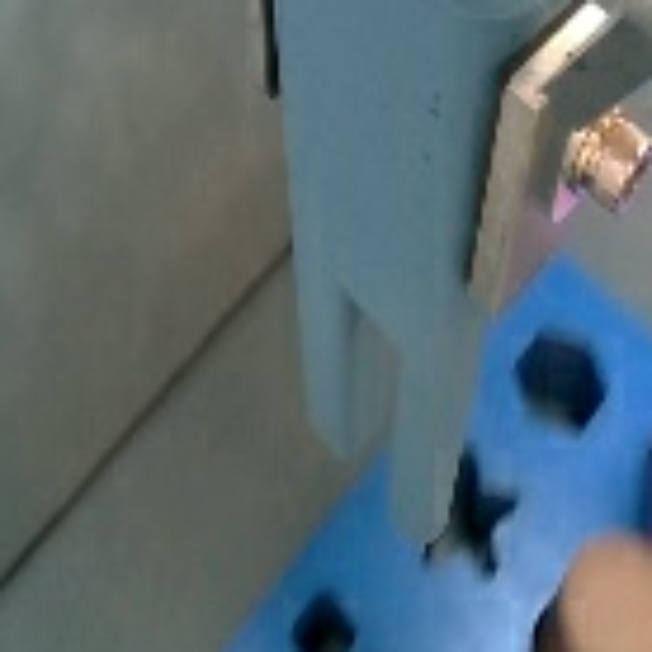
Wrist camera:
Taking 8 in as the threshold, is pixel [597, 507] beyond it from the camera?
yes

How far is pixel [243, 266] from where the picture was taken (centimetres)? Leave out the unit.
43

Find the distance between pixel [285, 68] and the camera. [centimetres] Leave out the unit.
16

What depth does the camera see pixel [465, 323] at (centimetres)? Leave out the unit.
17

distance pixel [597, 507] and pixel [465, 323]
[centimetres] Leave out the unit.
18

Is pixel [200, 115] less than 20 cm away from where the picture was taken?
no

